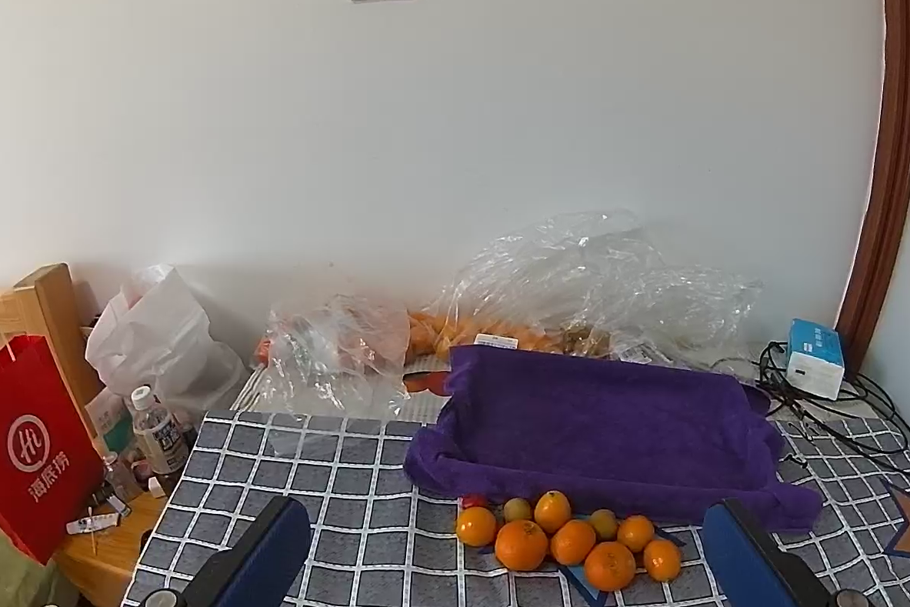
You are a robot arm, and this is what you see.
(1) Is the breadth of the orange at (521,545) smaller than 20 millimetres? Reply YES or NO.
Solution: NO
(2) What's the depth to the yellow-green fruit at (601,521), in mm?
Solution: Estimated at 380 millimetres.
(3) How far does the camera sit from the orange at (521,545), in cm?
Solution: Close to 34.7 centimetres.
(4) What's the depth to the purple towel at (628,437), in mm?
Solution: It's about 498 millimetres away.
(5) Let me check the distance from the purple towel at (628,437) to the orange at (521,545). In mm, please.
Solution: I get 202 millimetres.
